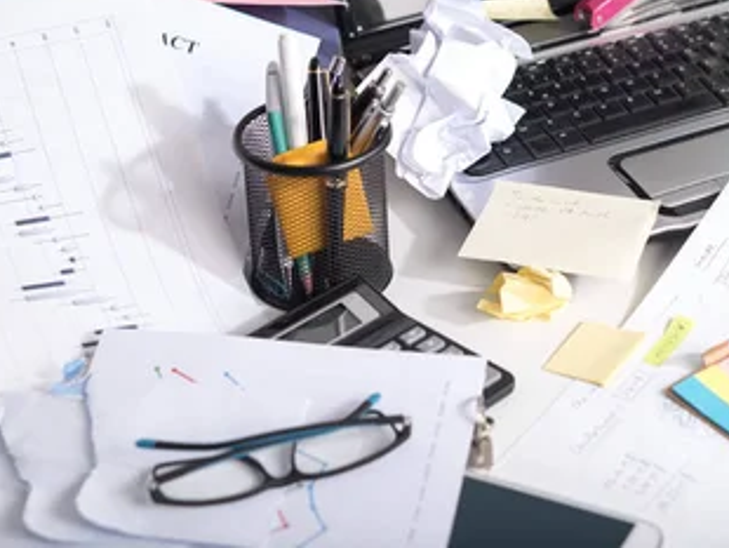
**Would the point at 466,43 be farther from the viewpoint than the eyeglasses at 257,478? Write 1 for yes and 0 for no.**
1

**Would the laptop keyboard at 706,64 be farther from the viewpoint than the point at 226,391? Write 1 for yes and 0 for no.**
1

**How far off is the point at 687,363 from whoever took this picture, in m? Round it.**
1.3 m.

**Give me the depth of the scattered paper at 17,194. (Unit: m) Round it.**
1.4 m.

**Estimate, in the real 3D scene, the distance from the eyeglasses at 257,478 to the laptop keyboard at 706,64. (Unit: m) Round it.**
0.5 m.

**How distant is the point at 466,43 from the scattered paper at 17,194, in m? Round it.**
0.3 m.

